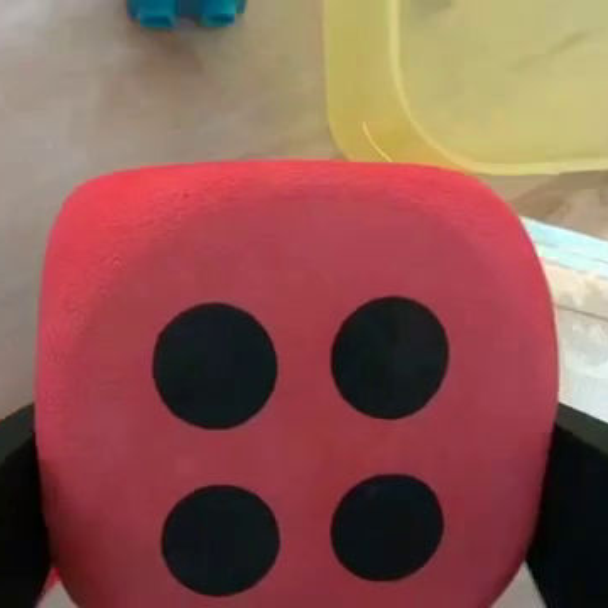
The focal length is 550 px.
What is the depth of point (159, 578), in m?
0.077
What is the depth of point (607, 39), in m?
0.150
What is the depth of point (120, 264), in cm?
7.3
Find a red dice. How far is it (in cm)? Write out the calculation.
Location: (298, 372)
Endpoints: (38, 385), (556, 385)
Size in pixels = 556 − 38 = 518 px
Physical size ≈ 7.5 cm
Distance = focal length × physical size ÷ size in pixels = 550 × 7.5 ÷ 518 = 8.0 cm
